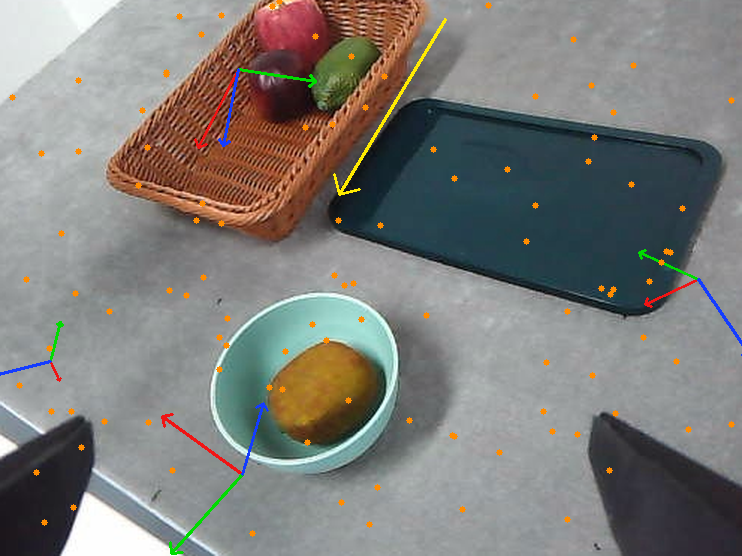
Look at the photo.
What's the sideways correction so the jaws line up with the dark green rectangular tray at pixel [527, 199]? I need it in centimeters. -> 14.2 cm right.
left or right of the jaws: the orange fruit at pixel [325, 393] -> Left.
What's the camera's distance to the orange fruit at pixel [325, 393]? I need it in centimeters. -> 40.9 cm.
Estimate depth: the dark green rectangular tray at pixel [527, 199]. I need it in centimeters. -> 51.7 cm.
